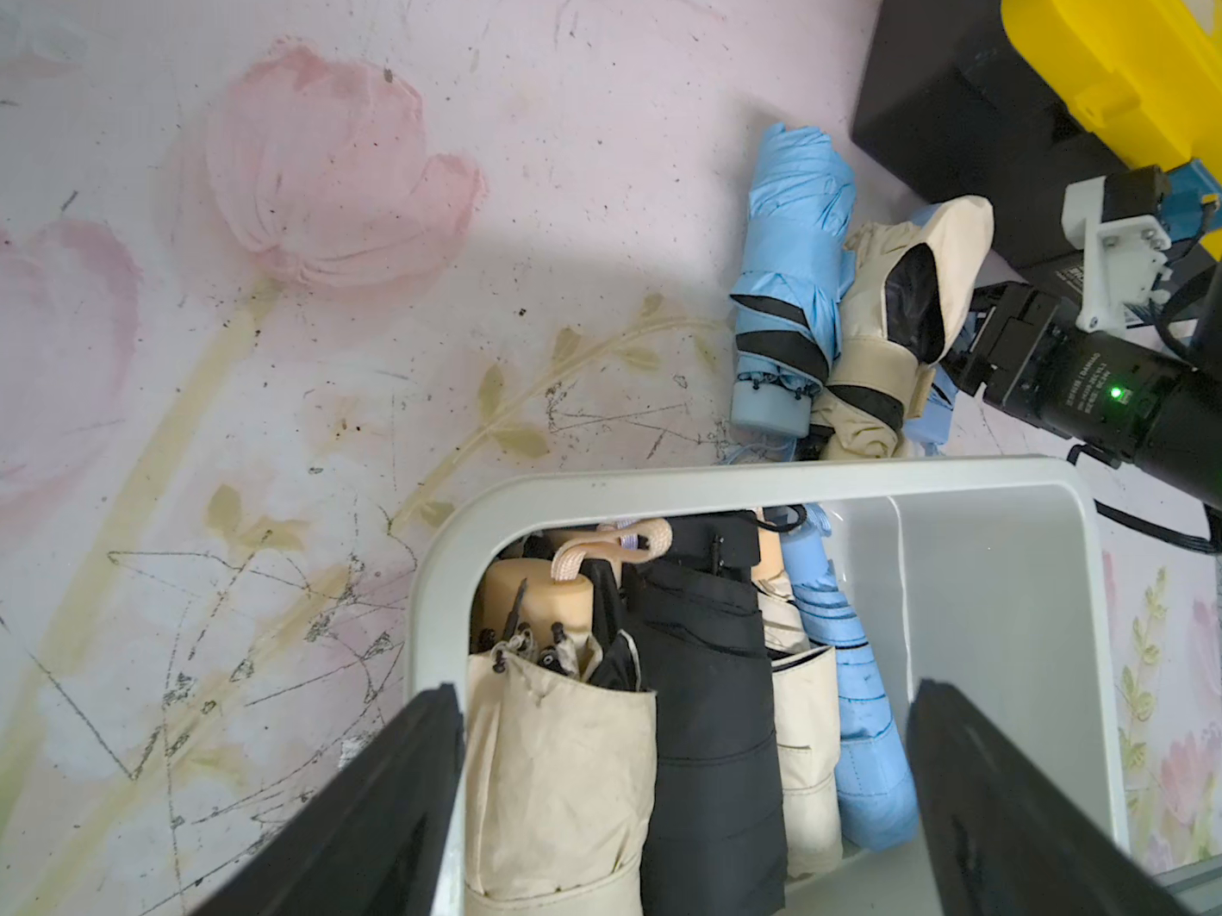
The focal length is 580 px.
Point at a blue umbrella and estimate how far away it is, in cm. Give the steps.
Position in the image: (798, 264)
Endpoints: (765, 430), (821, 130)
Apparent size = sqrt((821 - 765)^2 + (430 - 130)^2) = 305 px
Physical size: about 16.8 cm
Depth = focal length * physical size / apparent size = 580 * 16.8 / 305 = 31.9 cm
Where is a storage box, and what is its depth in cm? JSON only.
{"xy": [965, 545], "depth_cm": 31.5}
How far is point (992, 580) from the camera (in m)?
0.302
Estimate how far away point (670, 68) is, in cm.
36.0
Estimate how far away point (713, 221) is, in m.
0.364
